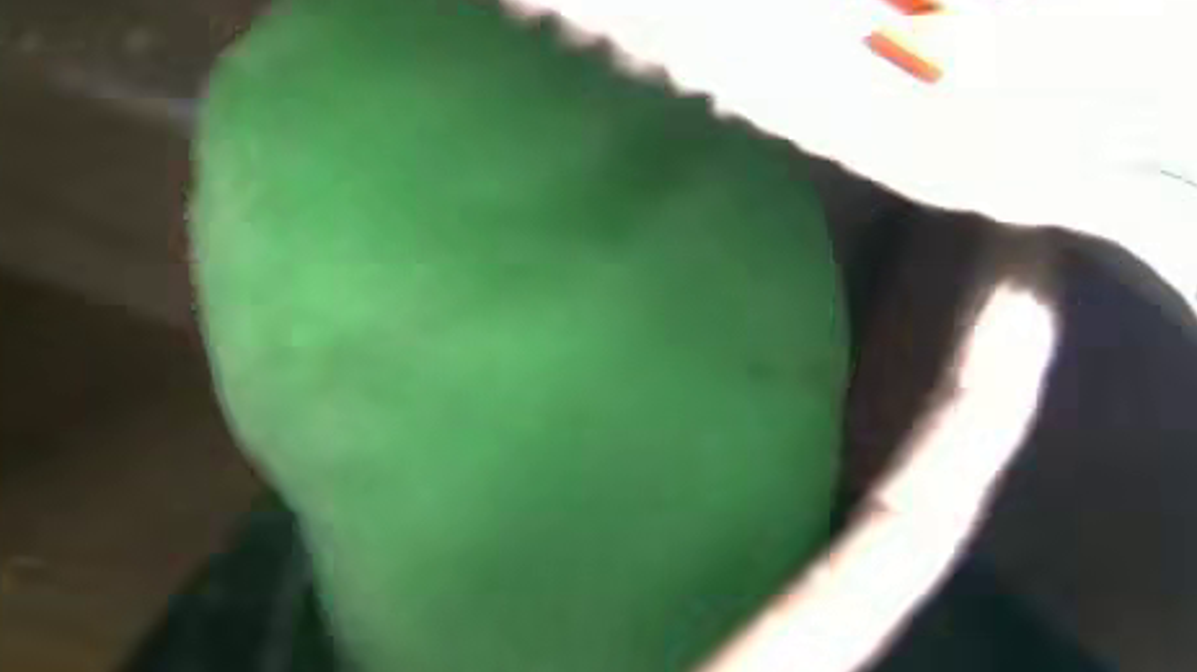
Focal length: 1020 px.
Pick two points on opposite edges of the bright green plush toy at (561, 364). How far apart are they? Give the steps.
Real size ≈ 4.4 cm
Endpoints: (256, 460), (836, 279)
Apparent size = √((836 - 256)² + (460 - 279)²) = 608 px
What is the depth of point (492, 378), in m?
0.066
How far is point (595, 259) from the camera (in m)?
0.068
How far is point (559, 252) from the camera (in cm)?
6.7
